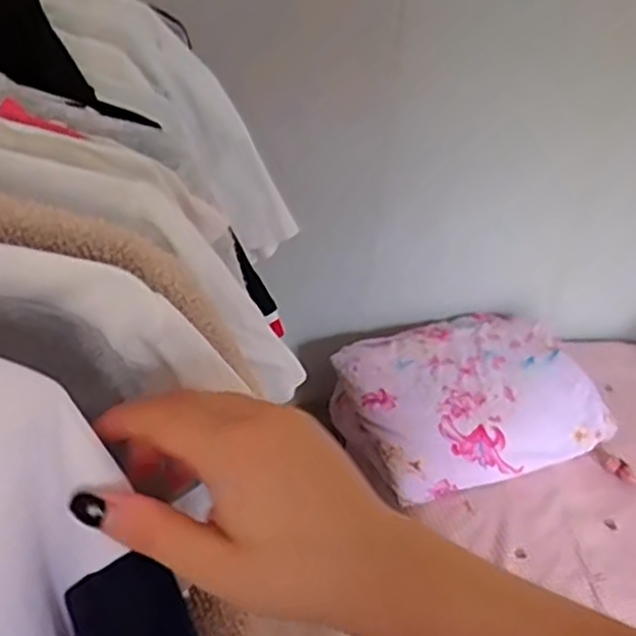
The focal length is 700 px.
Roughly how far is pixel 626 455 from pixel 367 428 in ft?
1.440

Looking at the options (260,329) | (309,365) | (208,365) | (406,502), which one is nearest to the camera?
(208,365)

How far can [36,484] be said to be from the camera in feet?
0.883

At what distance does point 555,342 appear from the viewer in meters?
1.251

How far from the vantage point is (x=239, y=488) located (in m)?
0.244

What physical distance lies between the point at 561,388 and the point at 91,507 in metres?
1.063

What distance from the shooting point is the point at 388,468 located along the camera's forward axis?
1105mm

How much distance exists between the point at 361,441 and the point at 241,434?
98.2 cm

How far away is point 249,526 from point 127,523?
0.044 m

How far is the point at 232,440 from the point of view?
246mm

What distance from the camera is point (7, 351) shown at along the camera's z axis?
0.306m

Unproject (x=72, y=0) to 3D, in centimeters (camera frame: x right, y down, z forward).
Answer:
(-21.5, -27.8, 60.0)

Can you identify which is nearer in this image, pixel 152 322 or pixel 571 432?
pixel 152 322

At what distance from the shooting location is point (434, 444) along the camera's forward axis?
1.091m

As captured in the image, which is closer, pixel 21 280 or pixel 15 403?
pixel 15 403

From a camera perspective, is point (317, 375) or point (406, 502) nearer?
point (406, 502)

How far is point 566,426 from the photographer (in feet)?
3.863

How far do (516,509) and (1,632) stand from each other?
86.8 centimetres

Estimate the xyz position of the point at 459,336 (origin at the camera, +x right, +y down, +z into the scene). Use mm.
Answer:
(257, 34, 1270)

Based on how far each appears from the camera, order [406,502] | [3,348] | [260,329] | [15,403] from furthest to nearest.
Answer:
[406,502]
[260,329]
[3,348]
[15,403]

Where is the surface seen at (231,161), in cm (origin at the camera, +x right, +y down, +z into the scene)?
(-8.6, -15.5, 68.2)

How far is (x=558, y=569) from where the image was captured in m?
0.986

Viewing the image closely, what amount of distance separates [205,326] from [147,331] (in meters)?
0.060
